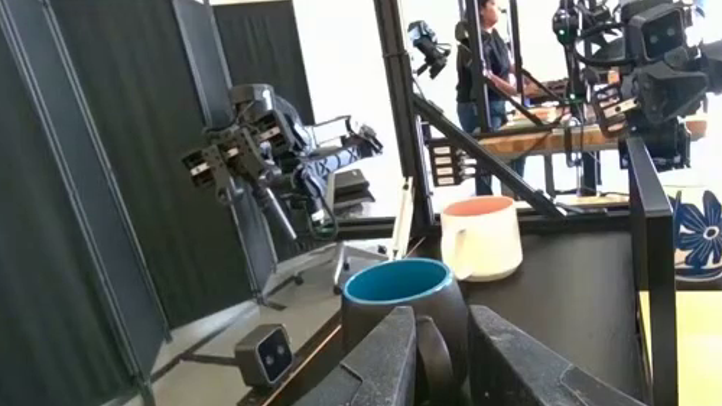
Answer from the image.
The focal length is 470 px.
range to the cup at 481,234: 51.6cm.
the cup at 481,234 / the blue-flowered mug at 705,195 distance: 21.9cm.
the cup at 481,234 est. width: 8.8cm.
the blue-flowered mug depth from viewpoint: 44.8cm.
